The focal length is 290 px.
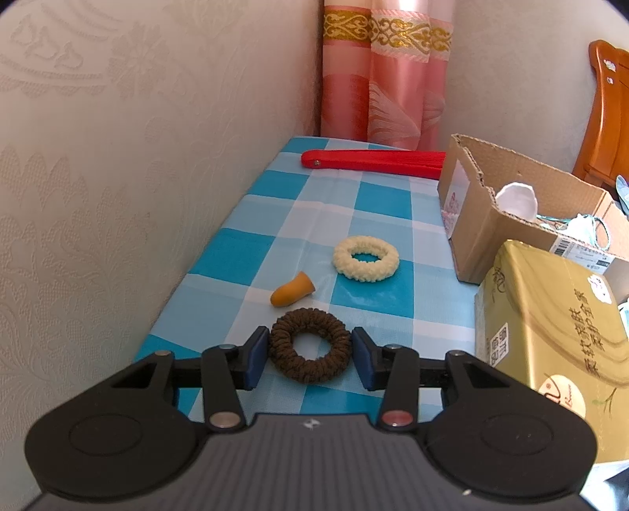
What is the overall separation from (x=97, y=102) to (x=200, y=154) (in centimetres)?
10.3

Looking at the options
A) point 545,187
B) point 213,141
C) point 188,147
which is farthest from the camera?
point 545,187

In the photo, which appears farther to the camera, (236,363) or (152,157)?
(152,157)

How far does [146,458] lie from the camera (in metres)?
0.043

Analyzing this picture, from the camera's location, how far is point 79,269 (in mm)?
108

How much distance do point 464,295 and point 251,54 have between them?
27.8cm

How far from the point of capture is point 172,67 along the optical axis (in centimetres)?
13.4

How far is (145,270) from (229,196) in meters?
0.120

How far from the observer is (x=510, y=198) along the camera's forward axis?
0.152 metres

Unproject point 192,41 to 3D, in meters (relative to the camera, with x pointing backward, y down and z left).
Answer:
(-0.140, -0.147, 0.079)

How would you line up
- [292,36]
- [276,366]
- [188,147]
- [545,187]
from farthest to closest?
[292,36], [545,187], [188,147], [276,366]

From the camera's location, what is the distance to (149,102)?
0.420 ft

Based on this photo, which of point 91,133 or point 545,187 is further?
point 545,187

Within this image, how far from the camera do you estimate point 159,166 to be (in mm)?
154

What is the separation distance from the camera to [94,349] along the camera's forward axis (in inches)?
4.80

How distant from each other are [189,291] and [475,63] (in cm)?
108.4

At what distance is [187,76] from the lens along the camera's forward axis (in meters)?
0.152

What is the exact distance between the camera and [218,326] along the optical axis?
174 mm

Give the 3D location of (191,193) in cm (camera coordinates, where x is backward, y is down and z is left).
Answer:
(-19.6, -5.1, 8.6)

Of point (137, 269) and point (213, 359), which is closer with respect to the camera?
point (213, 359)

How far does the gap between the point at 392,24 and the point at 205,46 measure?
31.3cm

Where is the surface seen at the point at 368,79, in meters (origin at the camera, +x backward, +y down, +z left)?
(-0.426, -0.318, -0.100)

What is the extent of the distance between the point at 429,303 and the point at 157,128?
207 millimetres
